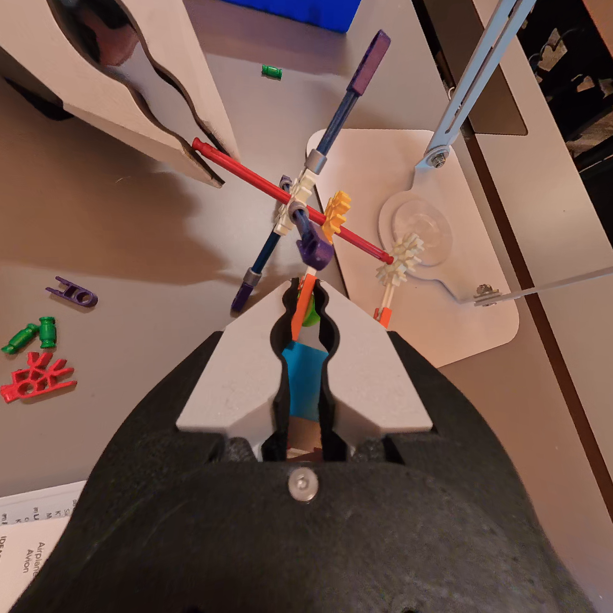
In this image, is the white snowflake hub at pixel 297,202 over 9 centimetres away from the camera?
Yep.
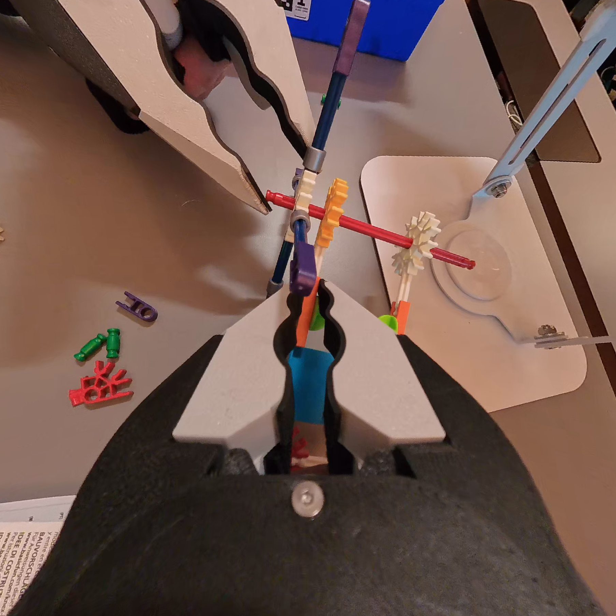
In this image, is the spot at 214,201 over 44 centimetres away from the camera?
Nope.
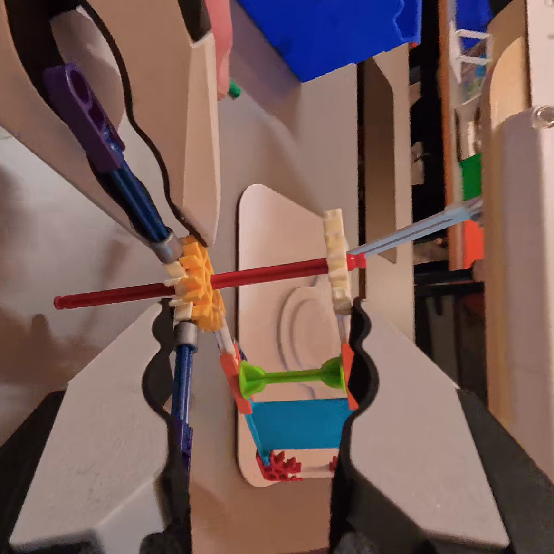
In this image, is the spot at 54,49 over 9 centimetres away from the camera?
Yep.
